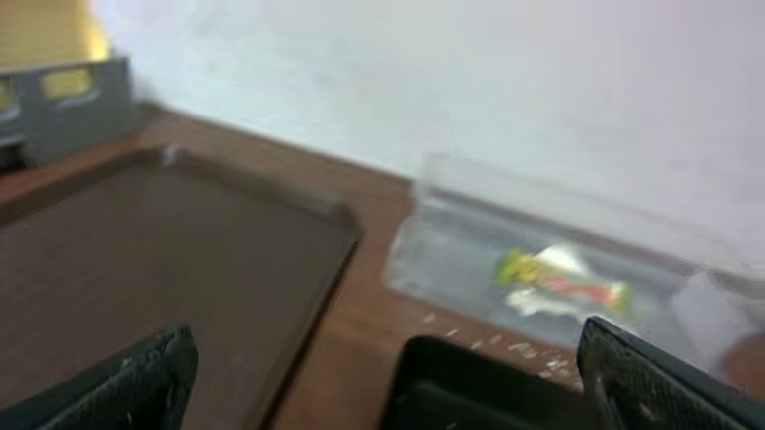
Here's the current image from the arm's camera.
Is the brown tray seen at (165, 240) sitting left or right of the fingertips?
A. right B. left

B

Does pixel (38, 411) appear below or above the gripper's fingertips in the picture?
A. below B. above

A

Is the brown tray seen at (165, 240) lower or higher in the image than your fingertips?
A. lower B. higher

B

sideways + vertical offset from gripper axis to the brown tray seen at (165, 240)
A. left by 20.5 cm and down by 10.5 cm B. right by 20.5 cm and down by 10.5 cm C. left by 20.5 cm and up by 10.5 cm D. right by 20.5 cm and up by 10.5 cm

A

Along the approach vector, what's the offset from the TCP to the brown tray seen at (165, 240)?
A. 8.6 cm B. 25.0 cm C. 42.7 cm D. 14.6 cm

B

